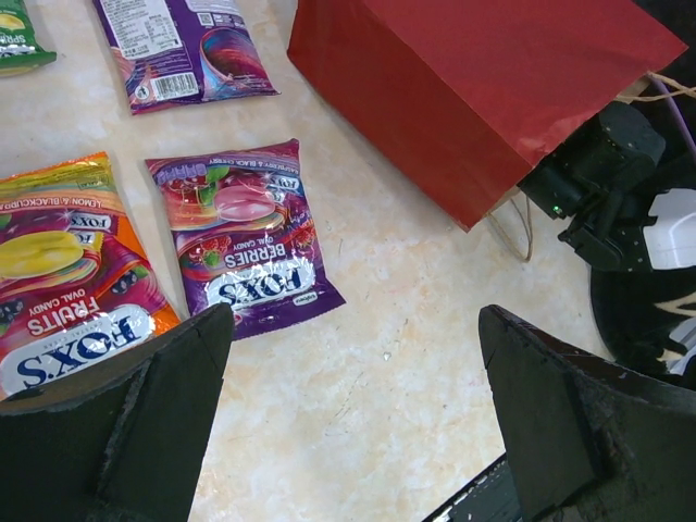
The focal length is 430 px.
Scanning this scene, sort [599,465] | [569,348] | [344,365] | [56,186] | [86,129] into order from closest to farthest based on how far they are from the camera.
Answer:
[599,465] → [569,348] → [56,186] → [86,129] → [344,365]

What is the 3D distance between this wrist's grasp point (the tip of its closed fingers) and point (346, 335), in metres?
0.275

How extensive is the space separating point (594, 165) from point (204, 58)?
14.05 inches

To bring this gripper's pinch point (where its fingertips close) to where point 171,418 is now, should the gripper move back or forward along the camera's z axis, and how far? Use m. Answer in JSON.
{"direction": "back", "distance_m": 0.047}

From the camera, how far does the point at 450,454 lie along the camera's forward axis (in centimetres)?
44.9

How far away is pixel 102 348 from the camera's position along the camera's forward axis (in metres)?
0.305

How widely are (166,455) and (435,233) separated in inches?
16.67

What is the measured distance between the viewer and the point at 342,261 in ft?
1.411

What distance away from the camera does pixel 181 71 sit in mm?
361

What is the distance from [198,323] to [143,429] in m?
0.039

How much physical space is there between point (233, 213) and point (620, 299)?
0.535 meters

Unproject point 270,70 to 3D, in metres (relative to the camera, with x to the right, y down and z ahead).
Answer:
(-0.085, -0.196, 0.431)

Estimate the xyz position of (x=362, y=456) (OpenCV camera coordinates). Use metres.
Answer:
(0.009, 0.186, 0.405)

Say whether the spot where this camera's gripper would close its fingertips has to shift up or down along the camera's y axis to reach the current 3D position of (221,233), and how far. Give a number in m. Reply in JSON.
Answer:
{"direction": "up", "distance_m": 0.043}

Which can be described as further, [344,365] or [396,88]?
[344,365]

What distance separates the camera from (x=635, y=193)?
16.02 inches

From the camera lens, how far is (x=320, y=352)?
403 millimetres

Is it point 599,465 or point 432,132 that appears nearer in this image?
point 599,465

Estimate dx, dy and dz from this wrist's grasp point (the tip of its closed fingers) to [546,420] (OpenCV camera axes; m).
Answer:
(0.043, 0.017, -0.052)

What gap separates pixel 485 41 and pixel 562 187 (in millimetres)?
161

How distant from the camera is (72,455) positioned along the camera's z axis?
0.067m

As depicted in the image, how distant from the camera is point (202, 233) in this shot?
35.2 centimetres

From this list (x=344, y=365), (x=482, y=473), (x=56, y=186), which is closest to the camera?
(x=56, y=186)

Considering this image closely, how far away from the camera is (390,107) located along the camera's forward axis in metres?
0.375

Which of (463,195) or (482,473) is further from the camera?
(482,473)

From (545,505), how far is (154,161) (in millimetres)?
361

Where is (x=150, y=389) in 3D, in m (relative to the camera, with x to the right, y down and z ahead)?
(-0.044, 0.028, 0.092)
